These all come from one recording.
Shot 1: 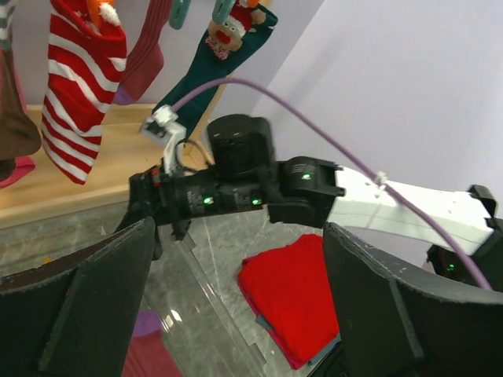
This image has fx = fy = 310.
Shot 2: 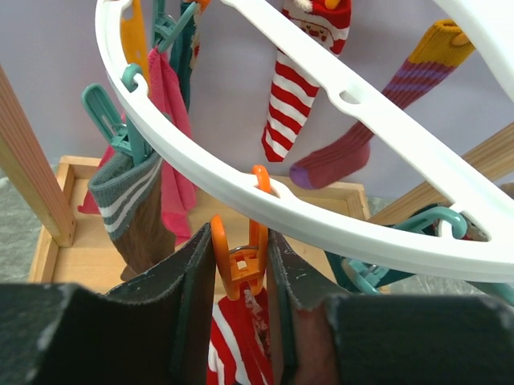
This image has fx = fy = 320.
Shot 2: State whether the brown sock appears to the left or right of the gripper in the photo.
left
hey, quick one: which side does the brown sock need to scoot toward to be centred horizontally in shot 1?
right
